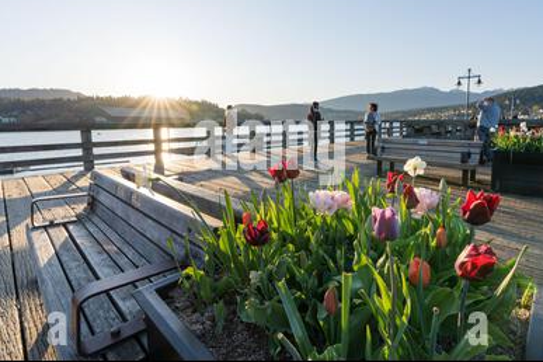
- range the wooden bench at x=107, y=260 to the wooden planter box at x=194, y=350: 1.01 meters
- shallower of the wooden bench at x=107, y=260 and the wooden planter box at x=194, y=350: the wooden planter box
